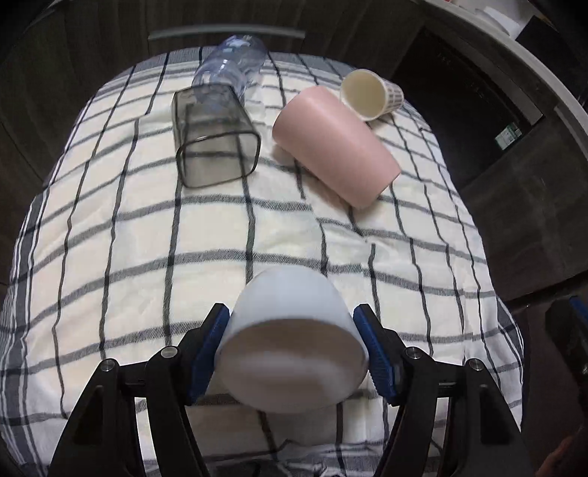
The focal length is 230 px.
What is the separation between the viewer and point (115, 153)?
0.18 metres

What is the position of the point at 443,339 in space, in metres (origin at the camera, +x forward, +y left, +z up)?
(0.179, -0.151, -0.100)

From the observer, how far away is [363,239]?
0.20 meters

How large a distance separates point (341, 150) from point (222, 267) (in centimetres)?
12.8

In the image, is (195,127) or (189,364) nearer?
(189,364)

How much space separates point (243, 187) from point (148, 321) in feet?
0.44

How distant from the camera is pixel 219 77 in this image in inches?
7.33

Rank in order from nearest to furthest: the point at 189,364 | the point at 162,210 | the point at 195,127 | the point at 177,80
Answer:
1. the point at 189,364
2. the point at 195,127
3. the point at 162,210
4. the point at 177,80

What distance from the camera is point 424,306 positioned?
0.19 metres

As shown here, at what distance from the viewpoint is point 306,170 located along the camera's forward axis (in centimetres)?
21.9

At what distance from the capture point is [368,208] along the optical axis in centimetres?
21.9

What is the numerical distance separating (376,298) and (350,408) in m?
0.09

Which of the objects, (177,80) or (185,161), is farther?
(177,80)

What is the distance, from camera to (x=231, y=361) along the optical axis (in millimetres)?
76

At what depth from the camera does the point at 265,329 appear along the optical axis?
0.251 feet

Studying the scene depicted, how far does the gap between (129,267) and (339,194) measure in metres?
0.18

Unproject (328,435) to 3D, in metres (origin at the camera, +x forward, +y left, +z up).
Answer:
(0.126, -0.027, -0.150)

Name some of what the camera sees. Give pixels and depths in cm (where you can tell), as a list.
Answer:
- smoky square glass (215, 142)
- checked cloth (144, 238): 15.5 cm
- white cup (289, 339): 7.5 cm
- patterned paper cup (372, 93): 24.6 cm
- clear plastic bottle (233, 63)
- pink cup (334, 145): 17.1 cm
